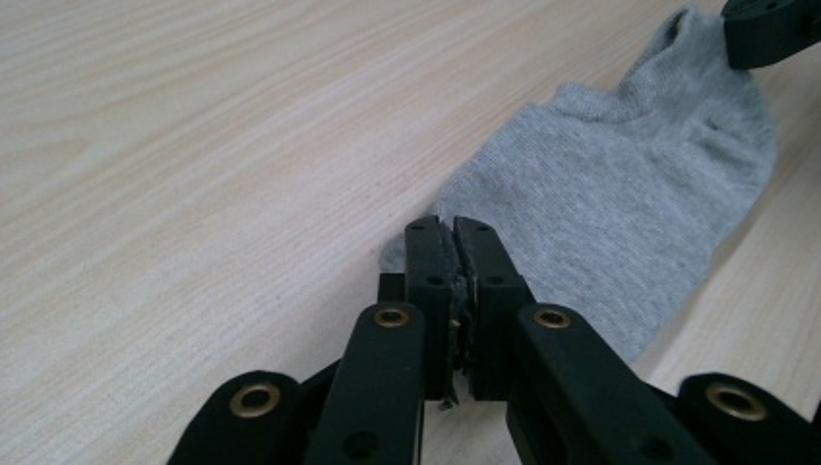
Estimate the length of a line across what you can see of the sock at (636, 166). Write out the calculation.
Real size: about 8.5 cm
Opposite edges: (553, 96), (723, 240)
Apparent size = sqrt((723 - 553)^2 + (240 - 96)^2) = 223 px
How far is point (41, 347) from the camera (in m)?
0.118
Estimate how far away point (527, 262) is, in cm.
12.6
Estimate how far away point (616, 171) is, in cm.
15.3
